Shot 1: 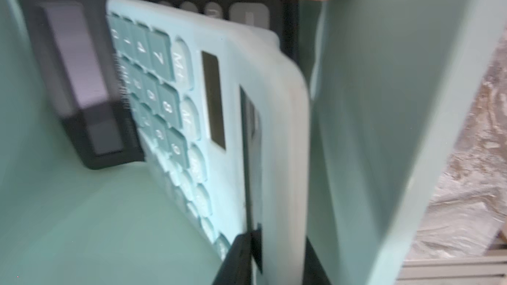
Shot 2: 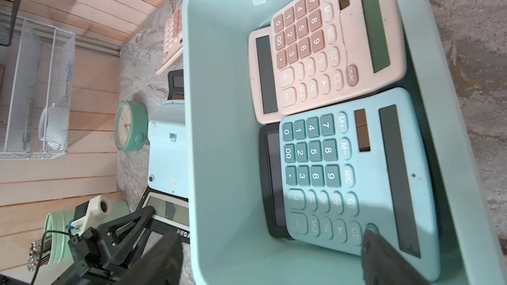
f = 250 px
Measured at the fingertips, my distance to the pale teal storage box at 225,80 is 21.4 cm.
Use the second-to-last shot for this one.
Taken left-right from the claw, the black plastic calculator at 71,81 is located 12.4 cm to the left.
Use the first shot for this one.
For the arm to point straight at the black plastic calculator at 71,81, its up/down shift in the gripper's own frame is 3.4 cm up.
